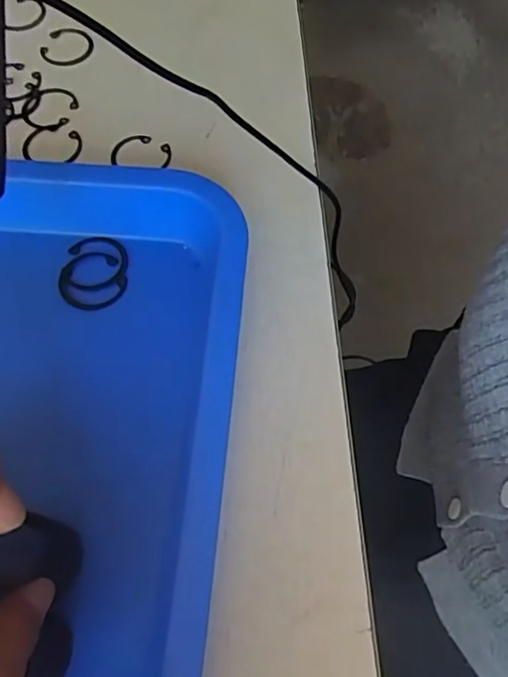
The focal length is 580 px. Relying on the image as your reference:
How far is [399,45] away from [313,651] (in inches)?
63.76

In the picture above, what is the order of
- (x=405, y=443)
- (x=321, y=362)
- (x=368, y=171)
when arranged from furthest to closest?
(x=368, y=171), (x=405, y=443), (x=321, y=362)

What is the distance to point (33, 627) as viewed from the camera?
0.192m

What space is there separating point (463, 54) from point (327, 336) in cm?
150.8

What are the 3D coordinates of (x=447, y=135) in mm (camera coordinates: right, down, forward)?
(477, -497, 1421)

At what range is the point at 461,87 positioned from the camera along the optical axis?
1.461 m

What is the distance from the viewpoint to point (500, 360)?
0.232 meters

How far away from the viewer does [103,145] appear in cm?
36.8

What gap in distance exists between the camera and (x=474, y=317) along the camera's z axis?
0.251 meters

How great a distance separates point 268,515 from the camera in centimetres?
25.9

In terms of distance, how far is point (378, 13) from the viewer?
1579mm

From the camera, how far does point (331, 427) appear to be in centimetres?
27.6

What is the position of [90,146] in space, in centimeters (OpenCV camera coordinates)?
(-10.3, -12.0, 37.0)

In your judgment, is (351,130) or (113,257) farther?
(351,130)

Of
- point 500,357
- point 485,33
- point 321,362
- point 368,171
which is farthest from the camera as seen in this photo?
point 485,33

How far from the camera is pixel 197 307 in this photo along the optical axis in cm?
31.4

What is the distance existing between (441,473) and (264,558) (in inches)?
5.31

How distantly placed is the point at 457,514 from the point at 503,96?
4.737 feet

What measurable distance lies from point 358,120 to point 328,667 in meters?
1.366

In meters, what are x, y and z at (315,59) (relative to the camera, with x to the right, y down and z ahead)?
(0.151, -0.676, 1.420)

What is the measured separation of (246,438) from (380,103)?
1330 mm

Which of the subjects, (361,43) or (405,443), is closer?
(405,443)

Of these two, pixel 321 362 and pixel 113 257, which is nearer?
pixel 321 362
